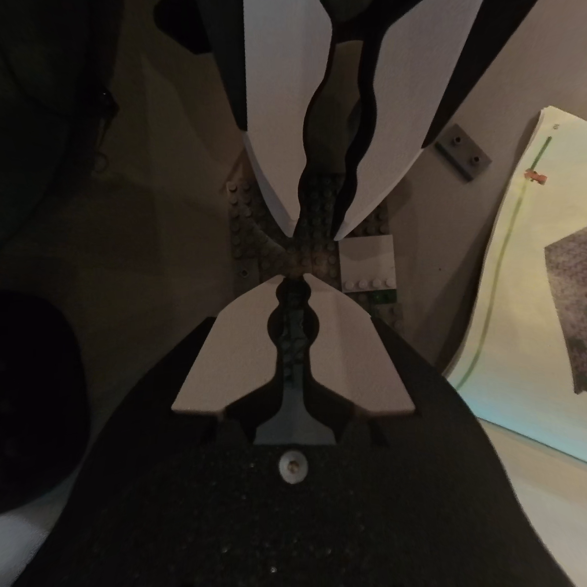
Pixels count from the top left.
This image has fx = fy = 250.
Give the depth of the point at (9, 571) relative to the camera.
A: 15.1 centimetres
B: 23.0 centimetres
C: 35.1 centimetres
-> A: 15.1 centimetres
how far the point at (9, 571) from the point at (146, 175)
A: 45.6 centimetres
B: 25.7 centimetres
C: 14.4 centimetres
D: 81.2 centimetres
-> B: 25.7 centimetres
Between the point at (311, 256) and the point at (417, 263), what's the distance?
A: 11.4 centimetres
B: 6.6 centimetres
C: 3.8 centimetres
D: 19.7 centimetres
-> B: 6.6 centimetres
